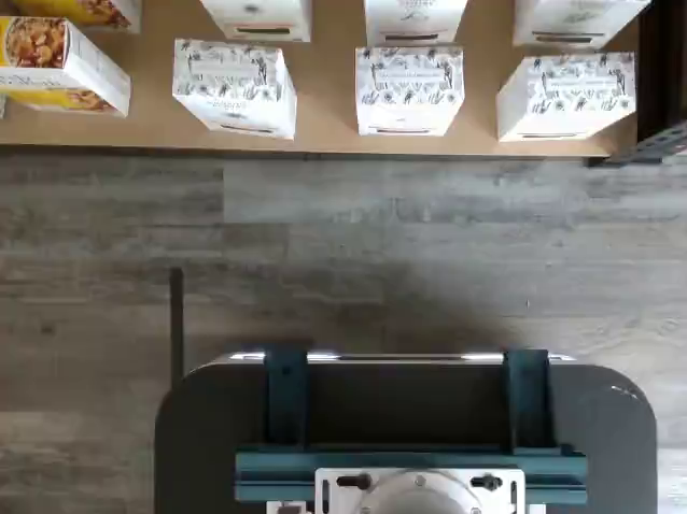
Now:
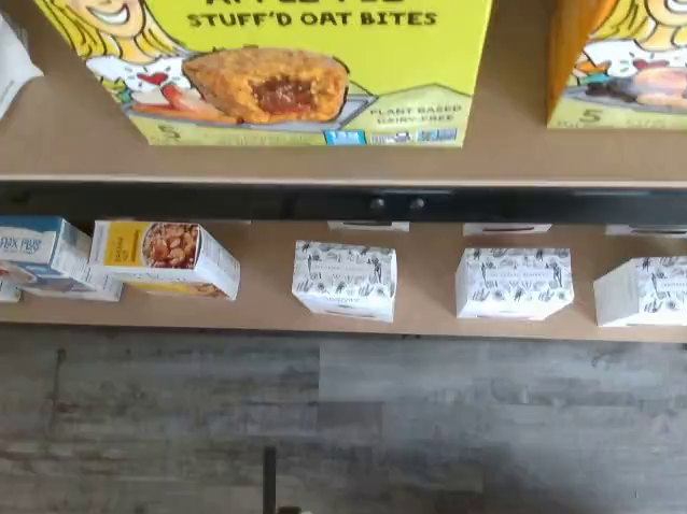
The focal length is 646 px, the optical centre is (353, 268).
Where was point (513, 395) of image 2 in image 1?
[415, 213]
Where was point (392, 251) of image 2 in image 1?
[278, 50]
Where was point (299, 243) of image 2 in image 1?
[179, 41]
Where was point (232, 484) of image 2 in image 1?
[139, 303]
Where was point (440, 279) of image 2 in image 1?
[344, 93]
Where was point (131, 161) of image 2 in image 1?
out of view
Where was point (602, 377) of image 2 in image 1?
[503, 195]
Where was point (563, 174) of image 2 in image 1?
out of view
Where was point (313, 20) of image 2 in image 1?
out of view
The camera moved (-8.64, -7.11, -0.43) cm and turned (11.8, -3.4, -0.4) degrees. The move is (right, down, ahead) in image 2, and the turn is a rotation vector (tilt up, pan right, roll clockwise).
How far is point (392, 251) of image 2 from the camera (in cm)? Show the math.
Same point in image 1: (278, 50)
Lens distortion: small
Without the rotation = (278, 50) rotated by (-11.8, 3.4, 0.4) degrees = (320, 191)
Parallax in x = 320 − 392 = -72 px
Pixels from centre = 320 − 353 = -33 px
Depth = (focal length × move right − pixels from centre × move ahead) ÷ parallax = (646 × (-8.64) − (-33) × (-0.43)) ÷ (-72) = (-5581.44 − 14.19) ÷ (-72) = -5595.63 ÷ (-72) = 77.7 cm
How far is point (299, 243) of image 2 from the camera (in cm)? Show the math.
Same point in image 1: (179, 41)
Lens distortion: small
Without the rotation = (179, 41) rotated by (-11.8, 3.4, 0.4) degrees = (228, 183)
Parallax in x = 228 − 299 = -71 px
Pixels from centre = 228 − 353 = -125 px
Depth = (focal length × move right − pixels from centre × move ahead) ÷ parallax = (646 × (-8.64) − (-125) × (-0.43)) ÷ (-71) = (-5581.44 − 53.75) ÷ (-71) = -5635.19 ÷ (-71) = 79.4 cm
